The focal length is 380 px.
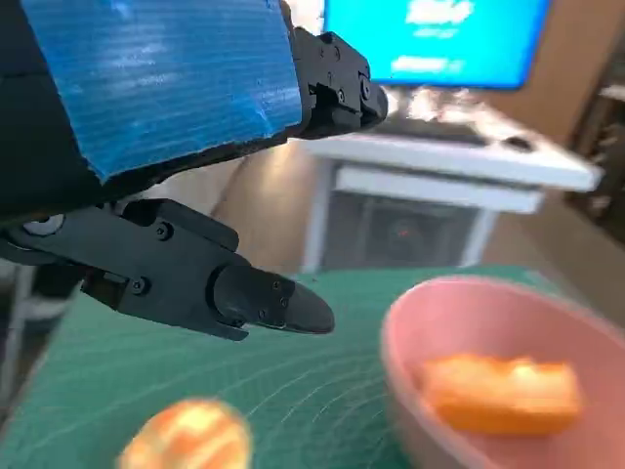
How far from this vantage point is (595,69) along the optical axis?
8.877 feet

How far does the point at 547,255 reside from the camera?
2049 millimetres

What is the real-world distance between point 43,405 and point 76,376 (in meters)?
0.030

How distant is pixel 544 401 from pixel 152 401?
0.941 feet

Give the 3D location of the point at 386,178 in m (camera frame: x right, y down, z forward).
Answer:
(0.192, -0.151, 0.985)

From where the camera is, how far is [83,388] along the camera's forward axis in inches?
11.54

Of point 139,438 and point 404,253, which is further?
point 404,253

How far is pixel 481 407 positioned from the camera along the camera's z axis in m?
0.267

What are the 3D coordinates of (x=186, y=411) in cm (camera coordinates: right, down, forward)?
(-7.8, 11.0, 23.8)

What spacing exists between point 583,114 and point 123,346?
333.8 centimetres

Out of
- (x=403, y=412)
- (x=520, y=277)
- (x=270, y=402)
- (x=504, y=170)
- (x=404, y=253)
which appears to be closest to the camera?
(x=403, y=412)

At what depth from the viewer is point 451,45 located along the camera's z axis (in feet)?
3.023

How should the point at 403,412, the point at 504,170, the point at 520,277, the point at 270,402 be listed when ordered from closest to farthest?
1. the point at 403,412
2. the point at 270,402
3. the point at 520,277
4. the point at 504,170

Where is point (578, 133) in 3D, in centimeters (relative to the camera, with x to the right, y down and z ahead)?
(193.3, -74.9, 274.0)

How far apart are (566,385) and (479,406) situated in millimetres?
66

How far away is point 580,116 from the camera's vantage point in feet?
9.052

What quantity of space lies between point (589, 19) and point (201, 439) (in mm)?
3612

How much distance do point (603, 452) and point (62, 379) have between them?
1.295ft

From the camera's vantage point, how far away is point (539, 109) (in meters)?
3.038

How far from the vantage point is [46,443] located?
254 millimetres

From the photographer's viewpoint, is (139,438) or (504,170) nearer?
(139,438)

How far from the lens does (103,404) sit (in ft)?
0.931
